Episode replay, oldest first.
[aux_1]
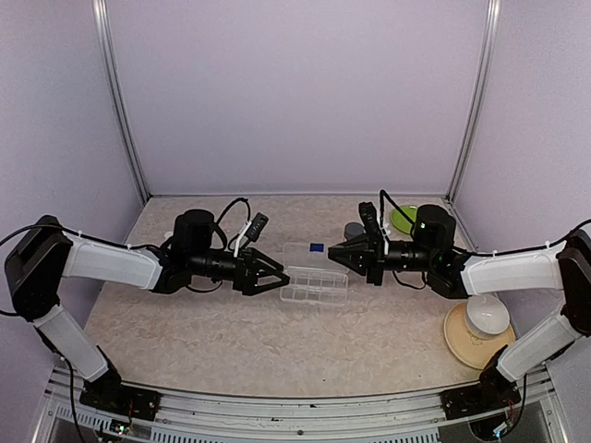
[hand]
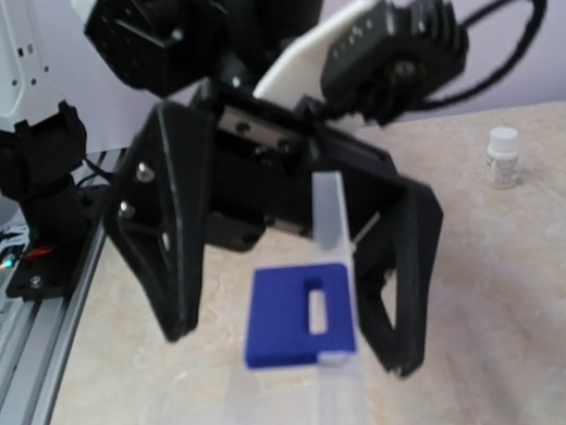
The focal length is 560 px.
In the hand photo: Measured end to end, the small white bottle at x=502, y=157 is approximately 0.07 meters.
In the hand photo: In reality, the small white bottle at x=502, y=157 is 0.03 meters wide.
